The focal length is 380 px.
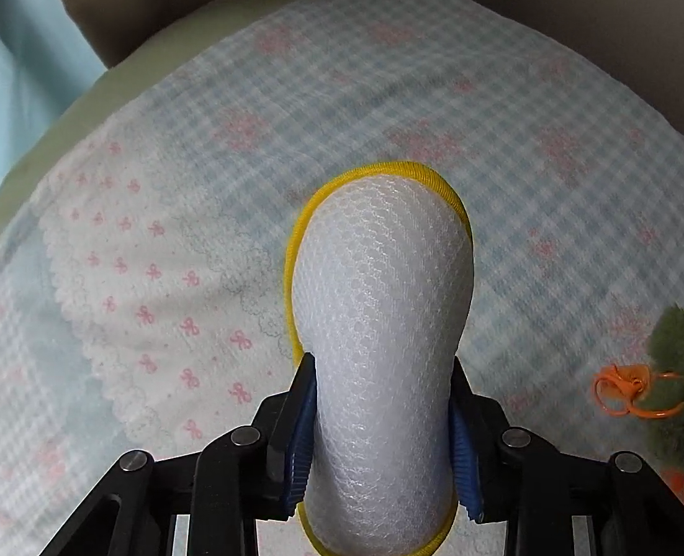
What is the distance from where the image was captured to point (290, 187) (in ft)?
0.92

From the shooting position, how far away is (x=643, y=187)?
239mm

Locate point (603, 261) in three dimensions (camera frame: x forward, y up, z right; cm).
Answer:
(23.0, 1.1, 18.8)

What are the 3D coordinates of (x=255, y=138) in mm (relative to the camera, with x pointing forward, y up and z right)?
(301, 116, -74)

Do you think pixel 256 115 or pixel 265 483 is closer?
pixel 265 483

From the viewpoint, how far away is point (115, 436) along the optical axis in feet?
0.80

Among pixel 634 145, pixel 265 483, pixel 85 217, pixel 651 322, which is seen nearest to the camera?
pixel 265 483

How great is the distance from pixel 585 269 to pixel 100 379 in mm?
382

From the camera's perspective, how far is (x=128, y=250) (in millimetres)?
287

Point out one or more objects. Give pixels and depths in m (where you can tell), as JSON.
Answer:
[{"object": "orange clasp ring", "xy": [621, 389]}, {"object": "checked bedspread", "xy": [537, 150], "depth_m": 0.262}]

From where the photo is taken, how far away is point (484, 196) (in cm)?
25.8

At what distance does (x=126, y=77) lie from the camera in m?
0.37

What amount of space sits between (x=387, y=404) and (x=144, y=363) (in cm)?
24.3

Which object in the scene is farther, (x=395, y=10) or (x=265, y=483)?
(x=395, y=10)

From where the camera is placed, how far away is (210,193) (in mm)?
290

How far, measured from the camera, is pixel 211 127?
12.26 inches

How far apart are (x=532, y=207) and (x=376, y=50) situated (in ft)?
0.68

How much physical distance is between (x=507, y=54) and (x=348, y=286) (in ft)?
1.10
